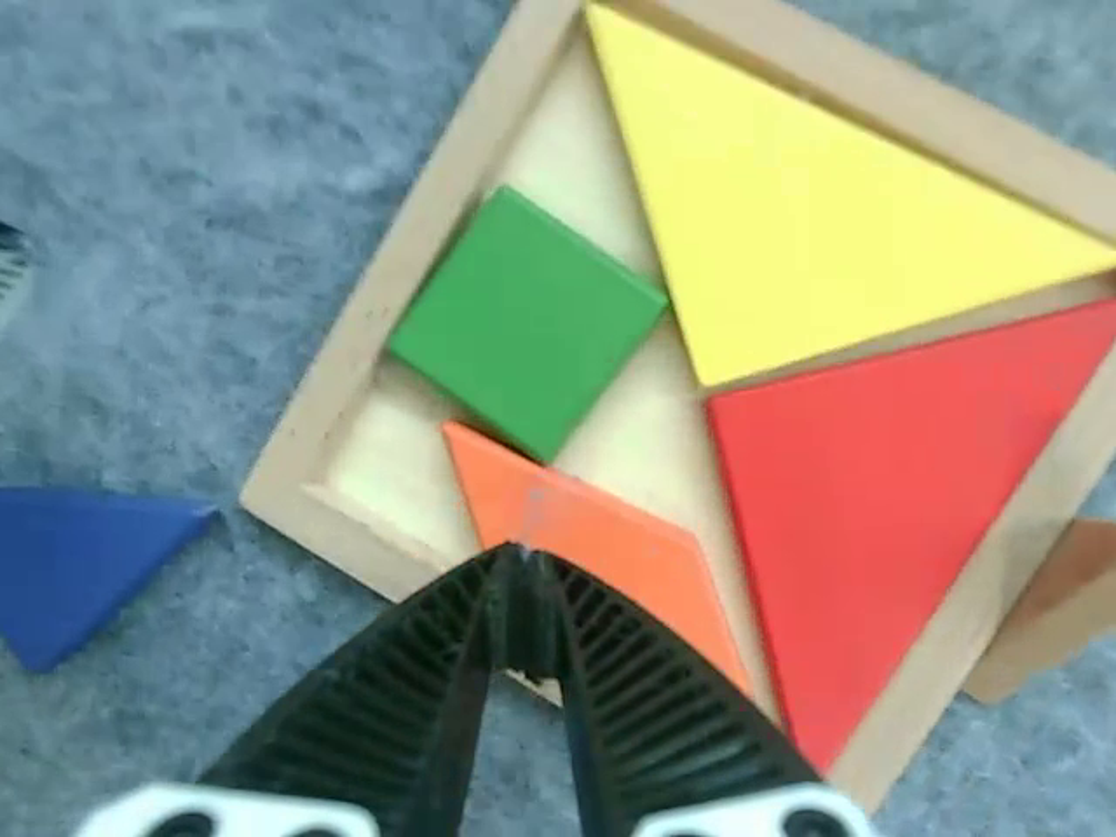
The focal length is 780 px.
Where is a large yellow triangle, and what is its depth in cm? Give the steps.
Location: (802, 210)
Edge pixels: (738, 379), (857, 127)
Span in the image = sqrt((857 - 738)^2 + (379 - 127)^2) = 279 px
Actual span: about 4.4 cm
Distance from the camera = focal length * actual span / span in the image = 780 * 4.4 / 279 = 12.3 cm
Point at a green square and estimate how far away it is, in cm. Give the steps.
Location: (523, 319)
Edge pixels: (440, 258), (608, 384)
Span in the image = sqrt((608 - 440)^2 + (384 - 258)^2) = 210 px
Actual span: about 3.6 cm
Distance from the camera = focal length * actual span / span in the image = 780 * 3.6 / 210 = 13.4 cm
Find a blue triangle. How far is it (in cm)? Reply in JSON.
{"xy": [77, 558], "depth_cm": 14.4}
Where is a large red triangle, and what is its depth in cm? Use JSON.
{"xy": [872, 506], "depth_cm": 12.7}
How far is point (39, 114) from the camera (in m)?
0.152
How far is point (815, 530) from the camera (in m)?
0.128
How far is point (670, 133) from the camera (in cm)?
13.0
